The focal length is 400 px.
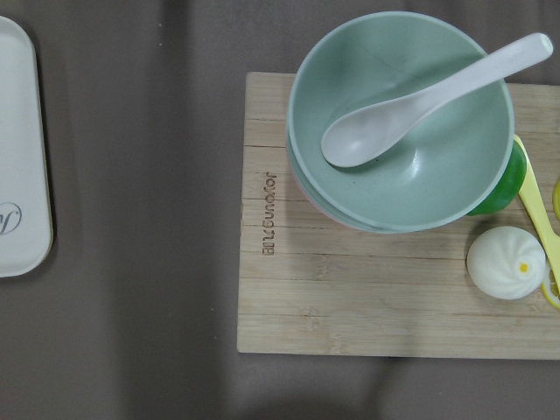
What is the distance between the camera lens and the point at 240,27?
357 millimetres

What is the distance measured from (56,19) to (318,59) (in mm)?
254

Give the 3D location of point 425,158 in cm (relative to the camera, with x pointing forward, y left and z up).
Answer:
(29.0, -10.3, 3.6)

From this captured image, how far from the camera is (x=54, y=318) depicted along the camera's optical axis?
34.9 centimetres

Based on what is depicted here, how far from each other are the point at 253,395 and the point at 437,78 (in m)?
0.294

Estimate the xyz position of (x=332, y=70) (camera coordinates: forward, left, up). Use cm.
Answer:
(26.7, -3.4, 9.1)

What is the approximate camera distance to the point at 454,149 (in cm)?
27.8

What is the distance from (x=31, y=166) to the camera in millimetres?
349

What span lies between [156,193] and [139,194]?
0.047 ft

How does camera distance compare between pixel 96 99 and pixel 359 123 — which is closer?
pixel 359 123

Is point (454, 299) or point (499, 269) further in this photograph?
point (454, 299)

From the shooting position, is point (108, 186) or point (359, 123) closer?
point (359, 123)

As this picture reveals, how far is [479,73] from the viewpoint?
0.242 meters

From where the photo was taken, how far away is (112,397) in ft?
1.147

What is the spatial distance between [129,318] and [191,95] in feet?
0.661

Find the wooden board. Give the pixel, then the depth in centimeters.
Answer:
(350, 290), 34.7 centimeters

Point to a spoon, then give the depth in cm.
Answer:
(402,122), 27.2 cm

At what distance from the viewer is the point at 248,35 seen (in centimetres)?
35.7

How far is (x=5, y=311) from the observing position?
34.8 centimetres
